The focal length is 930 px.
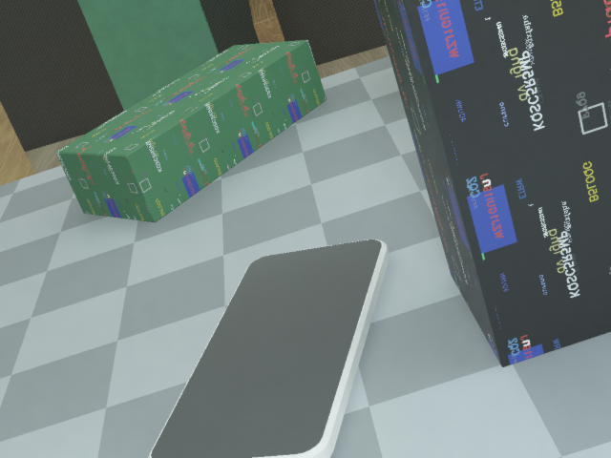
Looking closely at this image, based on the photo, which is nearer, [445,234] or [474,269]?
[474,269]

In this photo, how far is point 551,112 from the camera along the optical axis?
0.295m

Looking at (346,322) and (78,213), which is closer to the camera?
(346,322)

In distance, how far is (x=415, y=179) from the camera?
496 millimetres

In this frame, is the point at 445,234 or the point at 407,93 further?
the point at 445,234

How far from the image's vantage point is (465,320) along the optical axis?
36.8cm

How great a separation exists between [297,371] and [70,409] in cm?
10.9

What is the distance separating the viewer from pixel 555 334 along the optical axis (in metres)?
0.331

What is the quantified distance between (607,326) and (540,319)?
0.084ft

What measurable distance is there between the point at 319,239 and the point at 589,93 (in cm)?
19.9

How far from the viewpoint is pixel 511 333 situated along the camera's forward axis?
12.93 inches

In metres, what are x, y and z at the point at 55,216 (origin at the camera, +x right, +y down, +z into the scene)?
(-0.165, -0.009, 0.618)

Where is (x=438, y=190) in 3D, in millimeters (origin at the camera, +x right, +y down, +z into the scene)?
(49, -14, 345)

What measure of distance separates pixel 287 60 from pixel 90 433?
322 mm

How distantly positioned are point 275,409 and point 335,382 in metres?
0.024

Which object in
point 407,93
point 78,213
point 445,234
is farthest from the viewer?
point 78,213

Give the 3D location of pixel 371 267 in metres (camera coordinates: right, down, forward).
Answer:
(0.029, 0.017, 0.411)

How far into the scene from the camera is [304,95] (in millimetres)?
637

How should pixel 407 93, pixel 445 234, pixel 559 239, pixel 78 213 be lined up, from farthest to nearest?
pixel 78 213, pixel 445 234, pixel 407 93, pixel 559 239

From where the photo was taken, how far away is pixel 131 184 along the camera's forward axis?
548 millimetres

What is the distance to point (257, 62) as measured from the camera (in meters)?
0.623

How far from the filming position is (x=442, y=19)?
27.9 centimetres

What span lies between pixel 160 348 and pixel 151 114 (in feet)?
0.708
